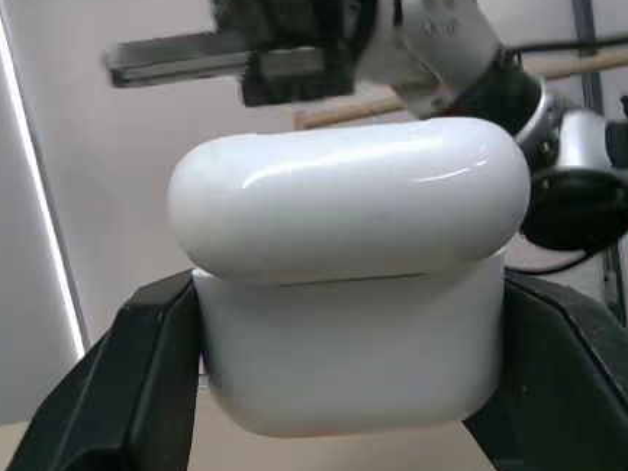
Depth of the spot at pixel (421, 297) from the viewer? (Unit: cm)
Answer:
8.7
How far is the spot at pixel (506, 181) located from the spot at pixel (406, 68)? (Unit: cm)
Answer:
23.4
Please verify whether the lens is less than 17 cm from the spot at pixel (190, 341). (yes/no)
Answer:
Yes
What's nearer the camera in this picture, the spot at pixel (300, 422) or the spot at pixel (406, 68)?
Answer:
spot at pixel (300, 422)
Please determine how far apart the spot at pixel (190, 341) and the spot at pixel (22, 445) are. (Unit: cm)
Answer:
3.2
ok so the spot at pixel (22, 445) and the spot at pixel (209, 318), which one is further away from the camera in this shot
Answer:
spot at pixel (209, 318)
